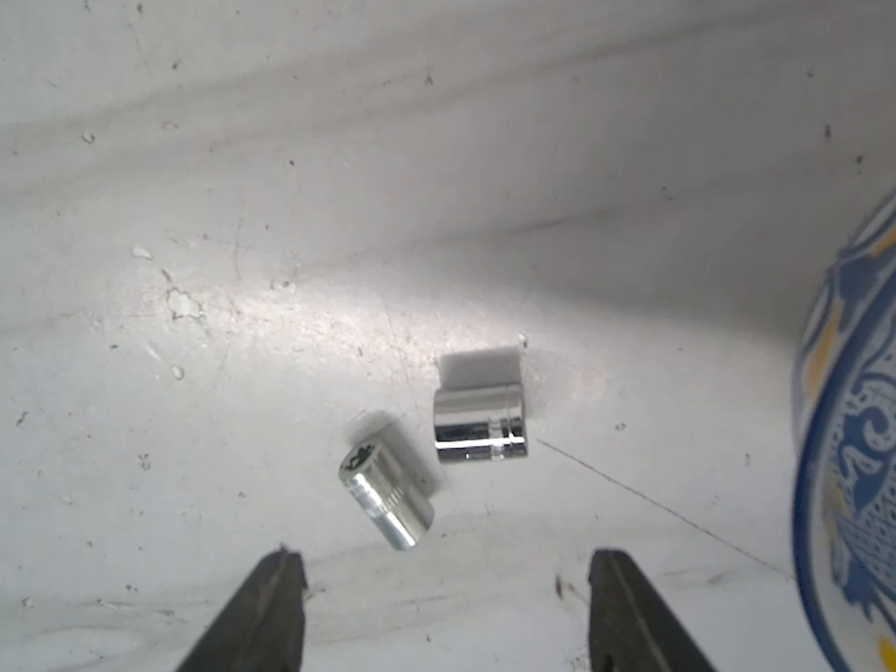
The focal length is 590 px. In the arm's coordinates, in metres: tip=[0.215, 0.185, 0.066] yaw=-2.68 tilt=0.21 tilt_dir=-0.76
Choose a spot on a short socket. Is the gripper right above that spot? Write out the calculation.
Short socket: at (378, 483)
Where the gripper would land: (467, 424)
Gap right in the picture ≈ -0.022 m
Gap up in the picture ≈ -0.017 m
Picture right, in the arm's axes = (cos(yaw), sin(yaw)) = (cos(-2.68), sin(-2.68)) = (-0.895, -0.445)
Picture up, in the arm's axes = (-sin(yaw), cos(yaw)) = (0.445, -0.895)
Move = gap right · picture right + gap up · picture up = -0.022 · (-0.895, -0.445) + (-0.017) · (0.445, -0.895) = (0.012, 0.025) m
Target = tip + move = (0.215, 0.185) + (0.012, 0.025) = (0.227, 0.210) m
Distance to move = √(0.012² + 0.025²) = 0.028 m
Lined up (within 0.02 m)? 0.028 ≥ 0.02, so no
